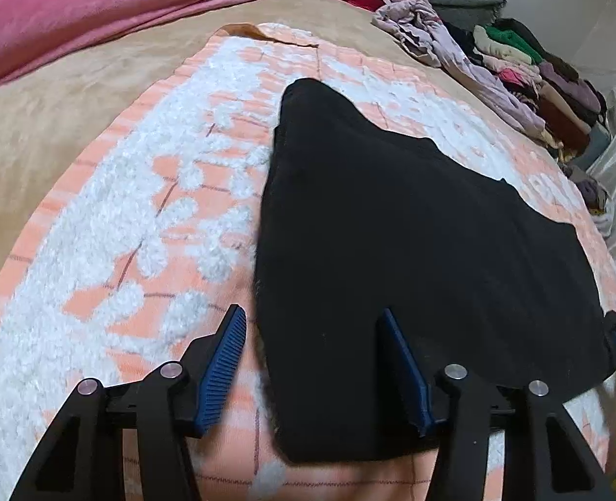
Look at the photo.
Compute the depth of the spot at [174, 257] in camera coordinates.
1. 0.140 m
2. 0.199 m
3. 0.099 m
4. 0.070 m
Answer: 1. 0.140 m
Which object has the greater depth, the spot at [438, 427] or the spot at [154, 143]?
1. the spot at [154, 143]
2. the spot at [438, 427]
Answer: 1. the spot at [154, 143]
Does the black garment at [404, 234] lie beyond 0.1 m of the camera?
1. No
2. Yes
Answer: 2. Yes
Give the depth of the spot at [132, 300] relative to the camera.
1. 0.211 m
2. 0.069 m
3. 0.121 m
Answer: 3. 0.121 m
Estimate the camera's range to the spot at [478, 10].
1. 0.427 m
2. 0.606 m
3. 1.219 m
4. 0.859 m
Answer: 3. 1.219 m
